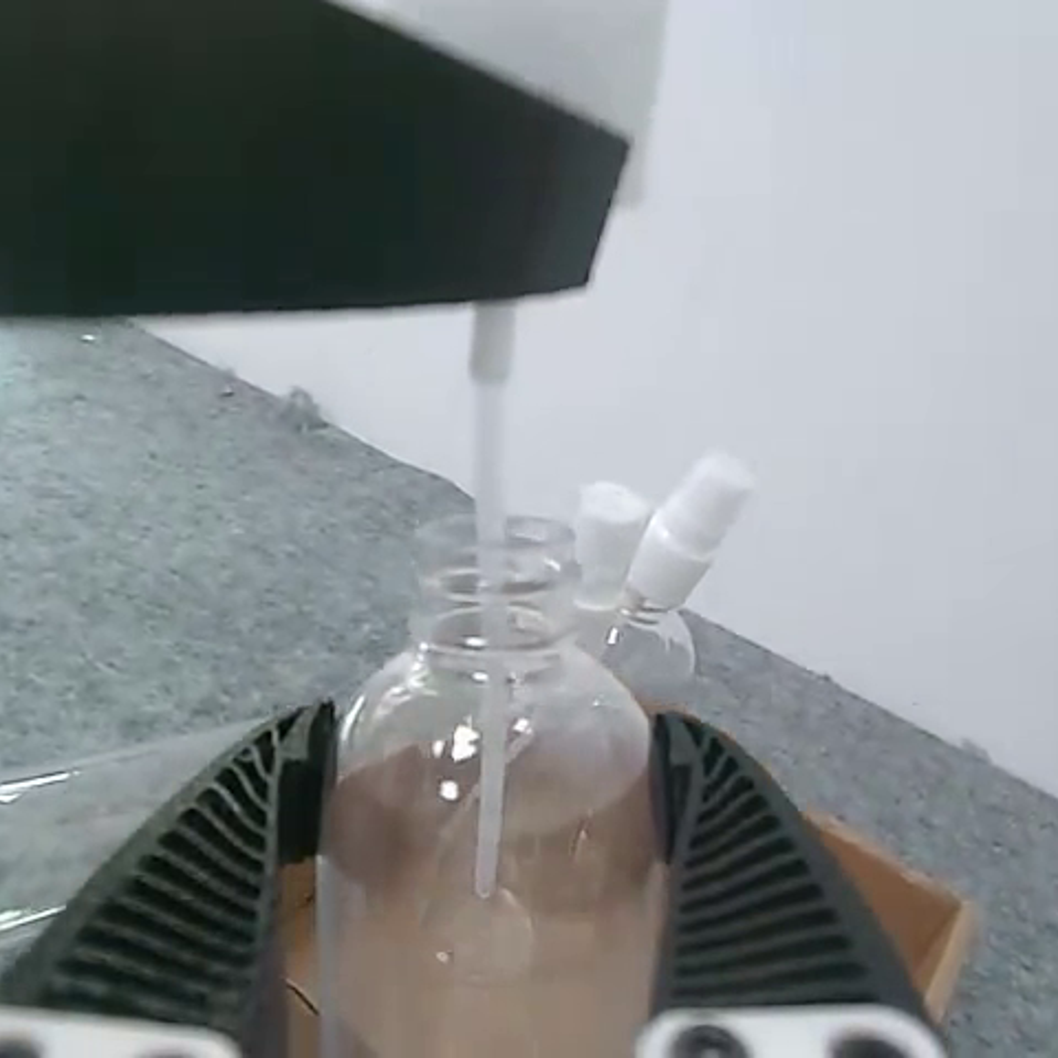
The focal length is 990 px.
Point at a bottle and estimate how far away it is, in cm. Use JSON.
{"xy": [441, 968], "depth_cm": 12.1}
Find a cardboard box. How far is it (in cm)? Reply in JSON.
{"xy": [926, 920], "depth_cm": 27.9}
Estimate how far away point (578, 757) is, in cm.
12.2
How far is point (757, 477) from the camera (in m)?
0.480
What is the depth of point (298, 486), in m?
0.522
